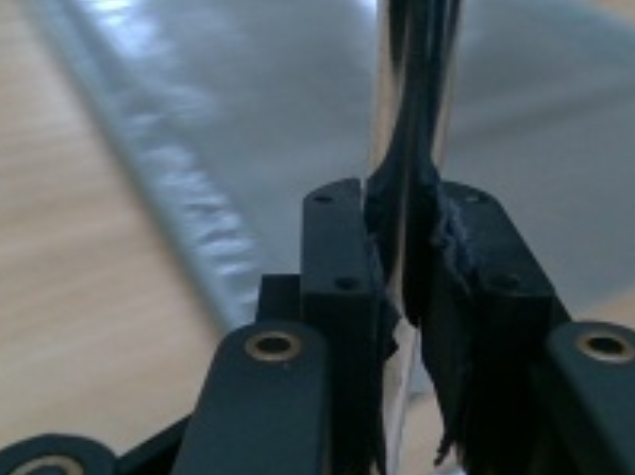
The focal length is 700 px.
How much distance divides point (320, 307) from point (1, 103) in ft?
0.877

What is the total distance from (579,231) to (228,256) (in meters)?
0.123

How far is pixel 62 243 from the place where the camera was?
0.764ft

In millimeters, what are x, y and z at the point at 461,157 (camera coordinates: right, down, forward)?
(57, -32, 276)

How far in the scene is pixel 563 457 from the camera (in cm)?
7.3

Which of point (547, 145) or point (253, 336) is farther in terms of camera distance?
point (547, 145)

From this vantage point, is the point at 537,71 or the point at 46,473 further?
the point at 537,71

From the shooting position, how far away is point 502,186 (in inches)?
10.31

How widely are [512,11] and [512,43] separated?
4.1 cm

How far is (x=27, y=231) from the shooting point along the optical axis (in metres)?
0.237

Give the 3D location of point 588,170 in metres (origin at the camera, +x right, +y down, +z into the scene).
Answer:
(0.107, -0.027, 0.271)

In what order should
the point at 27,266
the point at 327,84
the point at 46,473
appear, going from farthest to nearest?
the point at 327,84 → the point at 27,266 → the point at 46,473

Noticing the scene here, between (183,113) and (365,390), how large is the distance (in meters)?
0.235

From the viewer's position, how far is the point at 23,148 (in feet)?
0.897

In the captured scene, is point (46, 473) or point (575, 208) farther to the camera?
point (575, 208)

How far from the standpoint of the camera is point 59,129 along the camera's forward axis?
0.284 metres

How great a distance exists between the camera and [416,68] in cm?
8.4

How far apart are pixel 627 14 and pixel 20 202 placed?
0.334 m

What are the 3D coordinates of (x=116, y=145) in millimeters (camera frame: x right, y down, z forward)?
(-80, -37, 278)

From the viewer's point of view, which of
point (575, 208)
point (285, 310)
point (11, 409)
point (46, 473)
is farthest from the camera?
point (575, 208)

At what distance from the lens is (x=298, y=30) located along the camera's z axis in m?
0.360

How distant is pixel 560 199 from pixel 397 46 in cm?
19.2

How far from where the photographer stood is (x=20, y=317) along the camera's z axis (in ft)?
0.680
